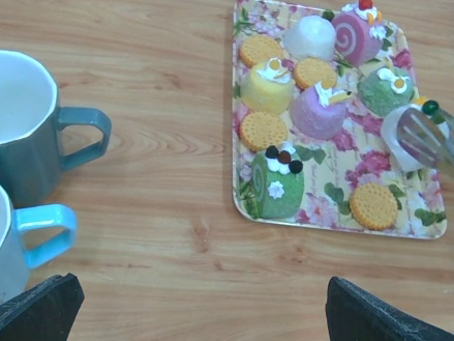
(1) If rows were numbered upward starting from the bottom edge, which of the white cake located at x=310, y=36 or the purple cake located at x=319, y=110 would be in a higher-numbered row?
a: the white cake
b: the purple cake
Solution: a
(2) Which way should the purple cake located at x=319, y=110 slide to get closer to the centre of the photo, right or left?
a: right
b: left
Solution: b
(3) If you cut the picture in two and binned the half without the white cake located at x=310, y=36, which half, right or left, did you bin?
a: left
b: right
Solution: a
